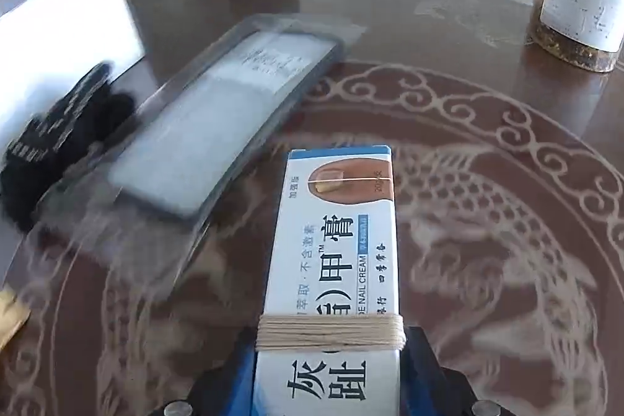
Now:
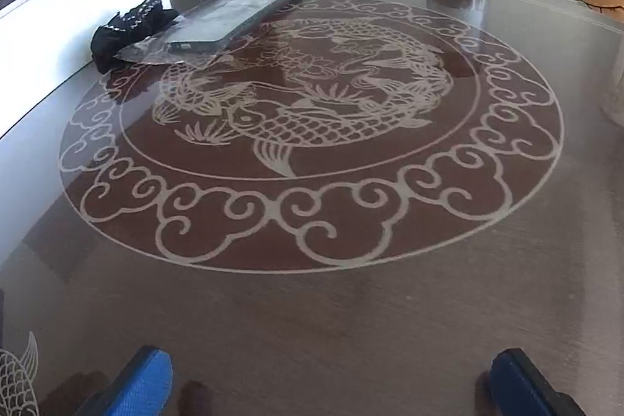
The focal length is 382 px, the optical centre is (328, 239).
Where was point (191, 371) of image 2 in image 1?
out of view
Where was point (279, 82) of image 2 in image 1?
hidden
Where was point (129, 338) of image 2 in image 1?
out of view
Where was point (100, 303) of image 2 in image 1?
out of view
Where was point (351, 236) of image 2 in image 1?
out of view
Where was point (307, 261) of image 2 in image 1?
out of view
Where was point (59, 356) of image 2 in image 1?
out of view
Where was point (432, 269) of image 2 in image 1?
out of view
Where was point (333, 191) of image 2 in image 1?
out of view
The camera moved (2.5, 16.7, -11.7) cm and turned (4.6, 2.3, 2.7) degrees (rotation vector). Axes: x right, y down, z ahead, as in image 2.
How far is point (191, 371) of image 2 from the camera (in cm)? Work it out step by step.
Match in image 1: out of view, so can't triangulate
Depth by eye ≈ 12.3 cm
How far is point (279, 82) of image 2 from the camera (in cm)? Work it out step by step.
Match in image 1: hidden, so can't triangulate
Depth by eye ≈ 23.6 cm
